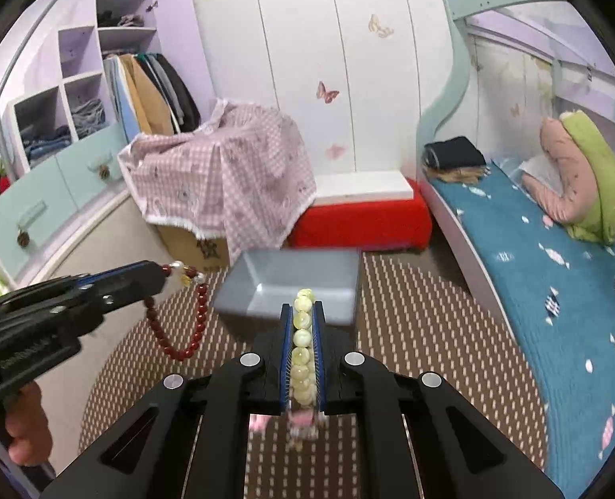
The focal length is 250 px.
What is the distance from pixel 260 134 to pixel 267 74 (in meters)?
0.54

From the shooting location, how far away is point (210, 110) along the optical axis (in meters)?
1.17

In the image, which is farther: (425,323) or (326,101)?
(326,101)

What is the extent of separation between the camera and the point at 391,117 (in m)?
1.20

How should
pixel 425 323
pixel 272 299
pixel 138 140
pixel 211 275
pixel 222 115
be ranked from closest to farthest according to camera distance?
pixel 425 323, pixel 272 299, pixel 211 275, pixel 138 140, pixel 222 115

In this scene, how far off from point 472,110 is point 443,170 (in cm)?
51.4

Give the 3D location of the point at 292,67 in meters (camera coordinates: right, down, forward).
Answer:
(-0.071, -0.989, 1.073)

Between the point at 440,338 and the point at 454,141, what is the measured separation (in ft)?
4.20

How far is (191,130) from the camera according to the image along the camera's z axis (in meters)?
1.12

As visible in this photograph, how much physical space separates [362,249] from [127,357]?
1233 millimetres

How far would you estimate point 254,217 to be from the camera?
0.78 m

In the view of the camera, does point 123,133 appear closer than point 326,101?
Yes

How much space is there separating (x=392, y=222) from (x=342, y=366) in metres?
1.24

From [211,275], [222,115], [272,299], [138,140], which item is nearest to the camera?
[272,299]

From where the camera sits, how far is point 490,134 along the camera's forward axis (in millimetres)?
1109

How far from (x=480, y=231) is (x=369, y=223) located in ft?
1.91

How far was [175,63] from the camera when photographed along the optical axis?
0.95 meters

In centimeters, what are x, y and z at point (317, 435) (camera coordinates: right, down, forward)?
(1.0, 16.7, 17.6)

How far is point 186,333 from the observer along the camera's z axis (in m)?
0.29

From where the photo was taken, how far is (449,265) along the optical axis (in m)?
1.23

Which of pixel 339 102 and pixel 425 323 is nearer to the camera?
pixel 425 323

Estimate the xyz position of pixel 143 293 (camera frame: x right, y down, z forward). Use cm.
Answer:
(-8.8, 2.4, 11.0)

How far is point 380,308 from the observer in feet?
0.92
